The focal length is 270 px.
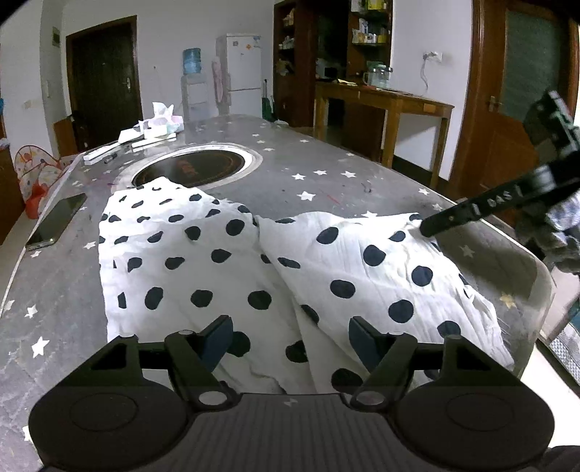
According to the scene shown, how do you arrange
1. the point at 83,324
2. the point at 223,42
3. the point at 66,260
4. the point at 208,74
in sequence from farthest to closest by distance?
the point at 208,74 → the point at 223,42 → the point at 66,260 → the point at 83,324

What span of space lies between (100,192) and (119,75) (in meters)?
3.817

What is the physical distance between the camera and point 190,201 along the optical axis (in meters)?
0.361

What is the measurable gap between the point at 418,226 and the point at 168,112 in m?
0.818

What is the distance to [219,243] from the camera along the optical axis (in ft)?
0.894

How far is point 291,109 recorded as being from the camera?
3702mm

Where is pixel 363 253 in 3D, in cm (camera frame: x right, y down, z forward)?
(6.5, -0.2, 24.2)

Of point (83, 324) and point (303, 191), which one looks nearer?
point (83, 324)

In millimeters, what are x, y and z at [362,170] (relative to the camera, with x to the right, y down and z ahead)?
(134, -161, 485)

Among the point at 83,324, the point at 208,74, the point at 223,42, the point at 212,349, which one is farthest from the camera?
the point at 208,74

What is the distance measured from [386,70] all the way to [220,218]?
87.59 inches

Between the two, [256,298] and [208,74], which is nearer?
[256,298]

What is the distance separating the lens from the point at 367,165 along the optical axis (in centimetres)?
51.4

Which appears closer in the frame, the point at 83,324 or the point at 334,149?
the point at 83,324

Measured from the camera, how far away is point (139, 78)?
2729 millimetres

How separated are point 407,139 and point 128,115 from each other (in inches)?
143.44

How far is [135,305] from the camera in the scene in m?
0.213

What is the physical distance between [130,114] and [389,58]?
341.4 cm

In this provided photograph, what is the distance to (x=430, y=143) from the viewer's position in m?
1.927

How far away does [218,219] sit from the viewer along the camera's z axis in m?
0.305

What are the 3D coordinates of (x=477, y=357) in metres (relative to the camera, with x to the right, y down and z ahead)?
(0.060, 0.033, 0.068)

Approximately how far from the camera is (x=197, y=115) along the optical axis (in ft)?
11.146

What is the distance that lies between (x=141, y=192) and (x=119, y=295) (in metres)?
0.241
